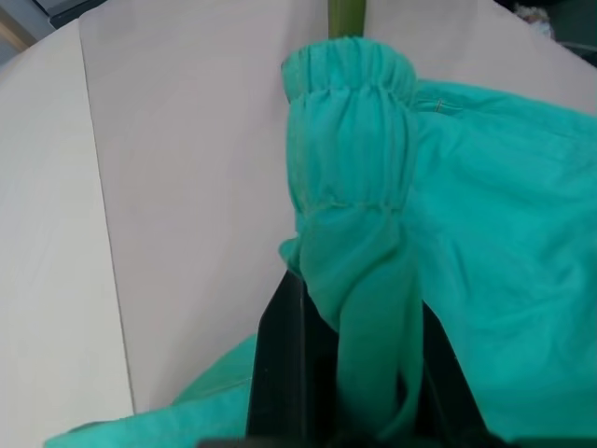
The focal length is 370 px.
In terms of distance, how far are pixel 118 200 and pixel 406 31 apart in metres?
0.30

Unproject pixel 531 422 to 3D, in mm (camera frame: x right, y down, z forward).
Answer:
(100, 85, 155)

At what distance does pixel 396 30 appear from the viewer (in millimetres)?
319

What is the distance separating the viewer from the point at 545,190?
194mm

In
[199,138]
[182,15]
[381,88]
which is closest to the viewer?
[381,88]

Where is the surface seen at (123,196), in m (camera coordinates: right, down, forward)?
(-0.160, -0.026, 0.337)

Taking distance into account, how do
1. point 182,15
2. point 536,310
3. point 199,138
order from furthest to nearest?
point 182,15 → point 199,138 → point 536,310

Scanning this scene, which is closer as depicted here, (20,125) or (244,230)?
(244,230)

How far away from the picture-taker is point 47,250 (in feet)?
1.11

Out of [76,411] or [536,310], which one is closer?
[536,310]

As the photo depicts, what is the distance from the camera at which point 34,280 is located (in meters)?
0.33

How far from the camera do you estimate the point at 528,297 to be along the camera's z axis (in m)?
0.18

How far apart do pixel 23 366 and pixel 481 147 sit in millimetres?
367

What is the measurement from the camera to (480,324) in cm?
18.0

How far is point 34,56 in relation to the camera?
524 millimetres

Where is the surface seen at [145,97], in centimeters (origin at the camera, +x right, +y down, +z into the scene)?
(-16.5, -13.7, 39.5)

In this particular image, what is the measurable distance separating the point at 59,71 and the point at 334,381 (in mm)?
577

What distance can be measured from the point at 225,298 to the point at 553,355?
0.19 metres

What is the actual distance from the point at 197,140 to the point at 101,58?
243 millimetres

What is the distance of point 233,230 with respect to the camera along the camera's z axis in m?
0.28

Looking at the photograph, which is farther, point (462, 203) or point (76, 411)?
point (76, 411)

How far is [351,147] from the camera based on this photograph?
6.3 centimetres

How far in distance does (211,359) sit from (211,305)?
0.120 feet
